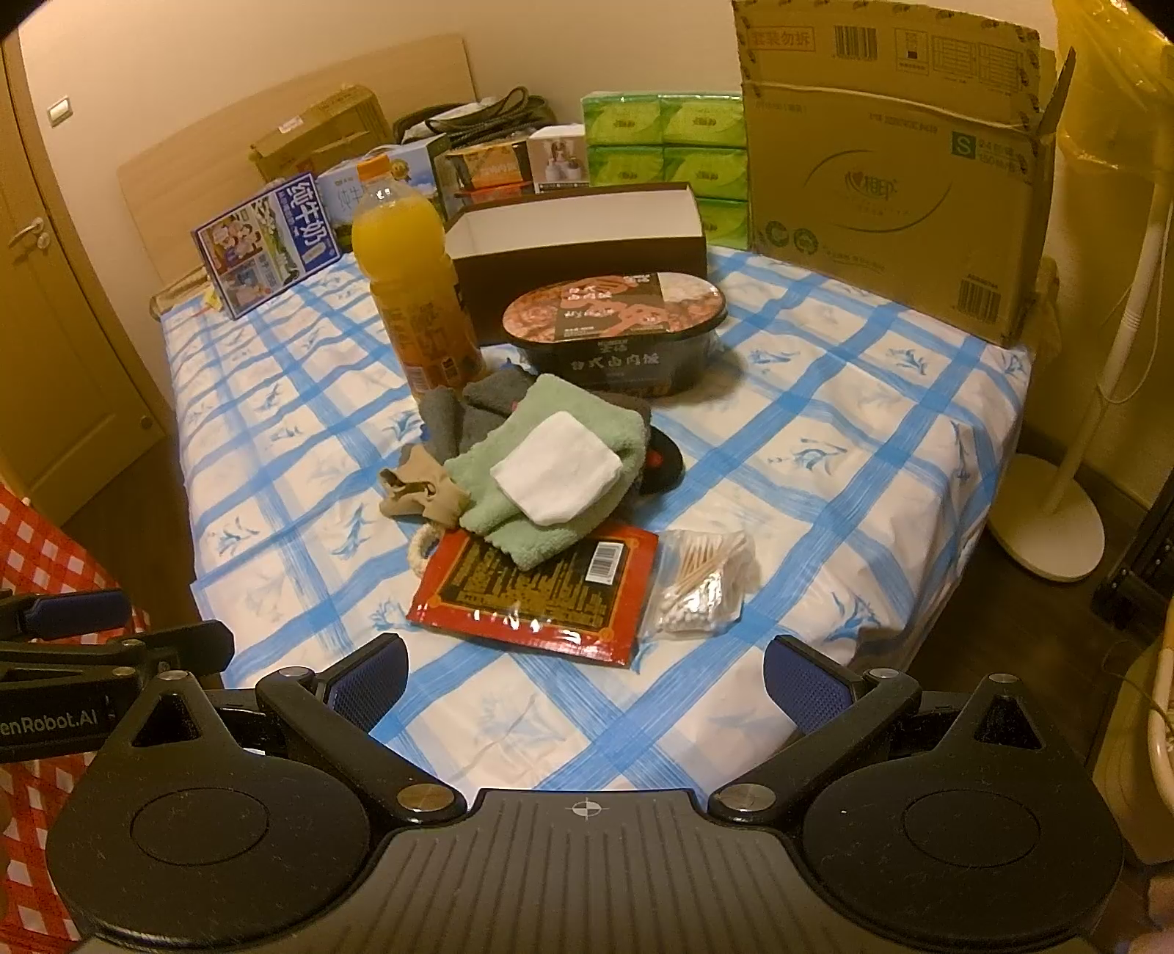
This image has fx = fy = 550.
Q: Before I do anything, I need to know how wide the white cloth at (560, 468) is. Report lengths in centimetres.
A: Just about 7.4 cm.
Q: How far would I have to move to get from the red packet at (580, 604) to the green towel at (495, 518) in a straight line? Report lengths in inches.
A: roughly 3.6 in
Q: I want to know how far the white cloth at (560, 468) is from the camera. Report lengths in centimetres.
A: Roughly 38.1 cm from the viewpoint.
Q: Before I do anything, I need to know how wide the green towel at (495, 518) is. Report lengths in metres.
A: 0.139 m
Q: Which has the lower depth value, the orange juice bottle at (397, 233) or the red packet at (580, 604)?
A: The red packet is nearer.
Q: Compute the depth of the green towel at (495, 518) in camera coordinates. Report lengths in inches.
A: I'd say 15.6 in.
